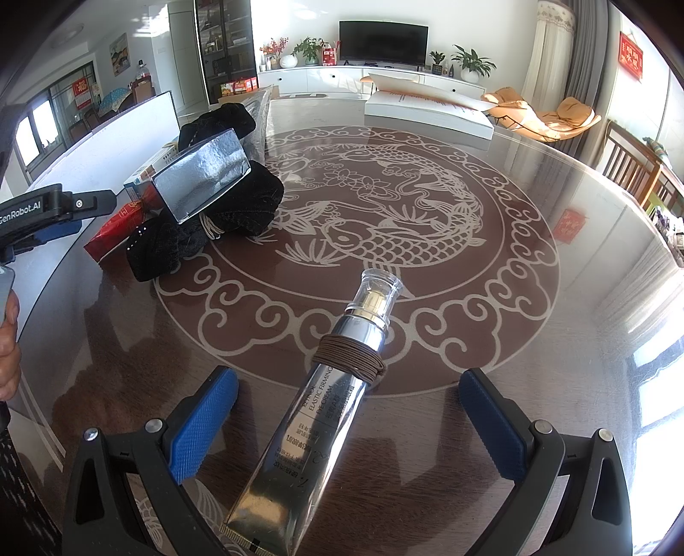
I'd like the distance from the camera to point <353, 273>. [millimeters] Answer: 152 mm.
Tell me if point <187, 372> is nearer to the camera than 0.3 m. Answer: Yes.
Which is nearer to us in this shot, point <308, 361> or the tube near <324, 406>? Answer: The tube near <324, 406>.
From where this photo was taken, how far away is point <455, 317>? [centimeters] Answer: 13.5 cm.
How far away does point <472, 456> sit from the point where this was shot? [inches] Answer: 3.6 in.
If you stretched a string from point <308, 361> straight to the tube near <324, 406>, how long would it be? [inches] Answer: 1.4 in.
